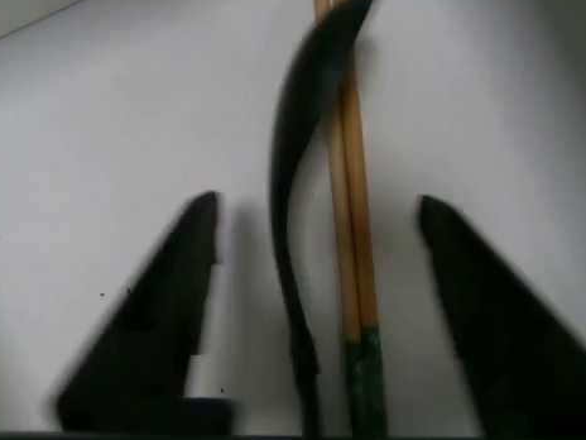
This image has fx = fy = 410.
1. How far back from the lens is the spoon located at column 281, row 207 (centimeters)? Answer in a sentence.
In this image, the depth of the spoon located at column 281, row 207 is roughly 15.0 centimeters.
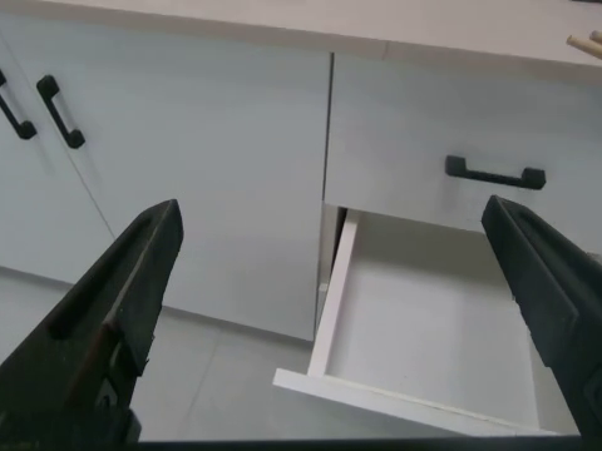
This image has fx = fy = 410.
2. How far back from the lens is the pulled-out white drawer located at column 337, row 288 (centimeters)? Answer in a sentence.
In this image, the depth of the pulled-out white drawer located at column 337, row 288 is roughly 49.5 centimeters.
